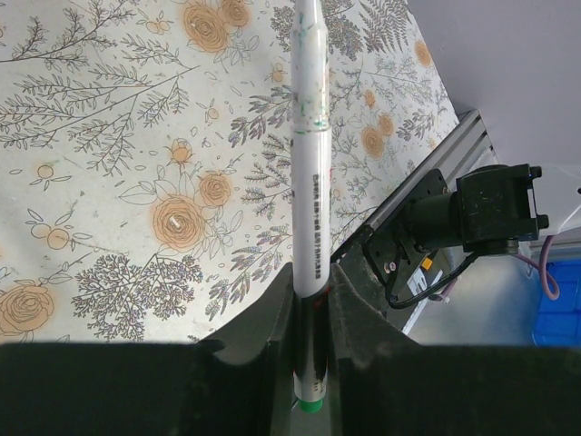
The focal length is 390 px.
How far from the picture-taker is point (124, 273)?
0.27 meters

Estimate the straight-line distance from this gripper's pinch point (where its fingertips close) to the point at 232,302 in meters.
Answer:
0.18

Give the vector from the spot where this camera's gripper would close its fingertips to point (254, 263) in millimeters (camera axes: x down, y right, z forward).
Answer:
(18, -38, 183)

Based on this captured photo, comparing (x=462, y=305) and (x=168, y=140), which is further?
(x=462, y=305)

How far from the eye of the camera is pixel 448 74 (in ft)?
2.15

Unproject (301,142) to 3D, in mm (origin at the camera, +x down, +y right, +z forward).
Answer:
(-17, 3, 88)

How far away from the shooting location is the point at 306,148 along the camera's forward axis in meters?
0.09

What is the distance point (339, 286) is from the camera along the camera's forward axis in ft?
0.38

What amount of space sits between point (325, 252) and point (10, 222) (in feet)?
0.70

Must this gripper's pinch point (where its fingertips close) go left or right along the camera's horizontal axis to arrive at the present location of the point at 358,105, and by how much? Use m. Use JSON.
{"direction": "right", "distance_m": 0.072}

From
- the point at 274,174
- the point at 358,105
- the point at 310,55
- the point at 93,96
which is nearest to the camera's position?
the point at 310,55

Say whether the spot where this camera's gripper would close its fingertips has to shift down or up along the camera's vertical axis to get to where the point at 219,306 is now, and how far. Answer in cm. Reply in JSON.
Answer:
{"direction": "down", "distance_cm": 4.7}

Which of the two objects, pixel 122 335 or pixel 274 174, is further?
pixel 274 174

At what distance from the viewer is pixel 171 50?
317 millimetres

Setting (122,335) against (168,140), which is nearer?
(122,335)

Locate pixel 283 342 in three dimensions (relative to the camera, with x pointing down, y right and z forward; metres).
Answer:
(0.027, -0.001, 0.085)

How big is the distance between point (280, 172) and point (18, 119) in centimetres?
19.6

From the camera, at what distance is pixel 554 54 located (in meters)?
0.55

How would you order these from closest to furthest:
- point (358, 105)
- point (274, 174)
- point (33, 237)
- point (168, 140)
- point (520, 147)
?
point (33, 237), point (168, 140), point (274, 174), point (358, 105), point (520, 147)

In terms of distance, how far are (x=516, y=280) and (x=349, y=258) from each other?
0.42m

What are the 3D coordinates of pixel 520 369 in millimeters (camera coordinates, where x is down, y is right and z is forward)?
(13, 20, 32)

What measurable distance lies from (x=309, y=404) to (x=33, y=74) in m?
0.26

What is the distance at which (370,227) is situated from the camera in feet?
1.40

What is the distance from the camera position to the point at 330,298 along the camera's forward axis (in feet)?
0.35

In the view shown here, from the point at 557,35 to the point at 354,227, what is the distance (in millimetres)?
434

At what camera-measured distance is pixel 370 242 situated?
414 millimetres

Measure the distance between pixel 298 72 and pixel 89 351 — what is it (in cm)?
6.5
